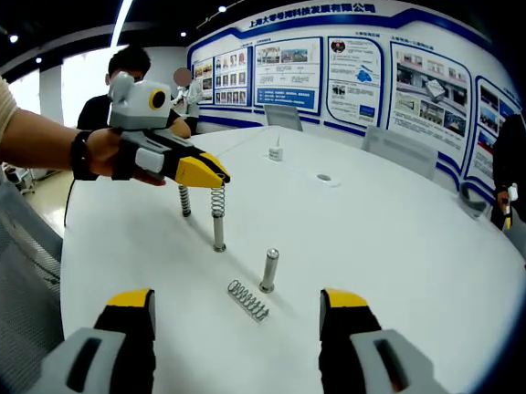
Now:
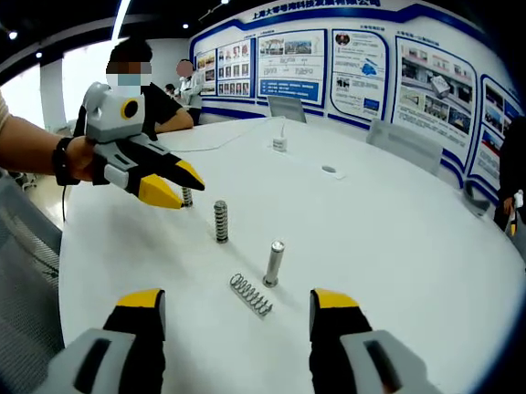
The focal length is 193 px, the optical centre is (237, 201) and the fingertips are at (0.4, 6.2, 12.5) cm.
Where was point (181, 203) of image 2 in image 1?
[181, 212]
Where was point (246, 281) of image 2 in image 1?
[243, 287]
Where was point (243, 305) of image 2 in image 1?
[241, 310]
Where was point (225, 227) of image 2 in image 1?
[222, 236]
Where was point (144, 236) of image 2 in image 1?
[143, 243]
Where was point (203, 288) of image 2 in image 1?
[201, 294]
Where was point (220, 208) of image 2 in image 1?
[218, 217]
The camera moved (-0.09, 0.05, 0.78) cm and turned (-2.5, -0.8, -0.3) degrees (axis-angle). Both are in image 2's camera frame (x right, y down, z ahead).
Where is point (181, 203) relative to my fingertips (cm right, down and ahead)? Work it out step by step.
Match in image 1: (181, 212)
Lens distortion: small
With the camera's turn undone = (181, 212) rotated by (2.5, 0.8, 0.3) degrees = (184, 203)
Disparity in x = 184 - 181 = 3 px, too small to triangulate
Depth: about 18.2 cm
Right of the camera: about -5.5 cm
Down from the camera: about 0.2 cm
From the fingertips = (right, down, depth) - fingertips = (-5.5, 0.2, 18.2) - (0.4, 6.2, 12.5) = (-5.9, -6.0, 5.7) cm
Would the fingertips close on that exact spot? no
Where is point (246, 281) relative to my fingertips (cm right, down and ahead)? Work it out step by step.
Match in image 1: (243, 287)
Lens distortion: small
With the camera's turn undone = (243, 287) rotated by (2.5, 0.8, 0.3) degrees = (245, 277)
Disparity in y = 277 - 281 = -4 px, too small to triangulate
Depth: about 18.3 cm
Right of the camera: about 0.8 cm
Down from the camera: about 8.1 cm
From the fingertips = (right, down, depth) - fingertips = (0.8, 8.1, 18.3) - (0.4, 6.2, 12.5) = (0.4, 1.9, 5.8) cm
Would the fingertips close on that exact spot? no
